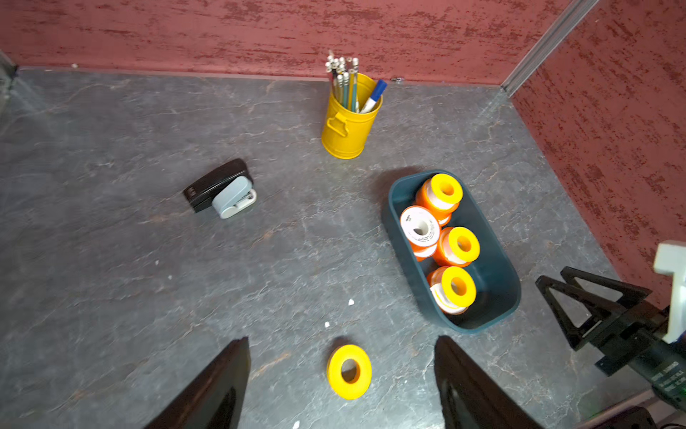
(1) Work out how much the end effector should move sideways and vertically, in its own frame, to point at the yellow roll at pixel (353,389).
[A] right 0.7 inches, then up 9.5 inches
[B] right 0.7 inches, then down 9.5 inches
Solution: B
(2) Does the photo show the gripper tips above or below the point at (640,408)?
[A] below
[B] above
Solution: B
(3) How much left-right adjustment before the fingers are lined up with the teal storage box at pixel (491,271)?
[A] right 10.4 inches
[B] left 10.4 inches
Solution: A
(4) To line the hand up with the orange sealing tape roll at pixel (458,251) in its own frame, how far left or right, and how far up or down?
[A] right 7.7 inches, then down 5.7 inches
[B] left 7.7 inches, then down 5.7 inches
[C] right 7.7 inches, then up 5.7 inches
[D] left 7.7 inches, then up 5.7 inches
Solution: A
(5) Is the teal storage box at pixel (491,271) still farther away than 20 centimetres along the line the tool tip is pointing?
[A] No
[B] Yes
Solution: B
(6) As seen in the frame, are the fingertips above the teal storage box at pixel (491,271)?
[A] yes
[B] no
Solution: B
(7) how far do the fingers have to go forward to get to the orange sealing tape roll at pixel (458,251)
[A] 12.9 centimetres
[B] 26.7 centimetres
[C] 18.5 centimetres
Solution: B
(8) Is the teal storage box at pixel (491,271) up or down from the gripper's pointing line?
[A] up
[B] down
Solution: B
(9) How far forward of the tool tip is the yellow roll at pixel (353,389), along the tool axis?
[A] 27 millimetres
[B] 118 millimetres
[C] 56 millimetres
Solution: B
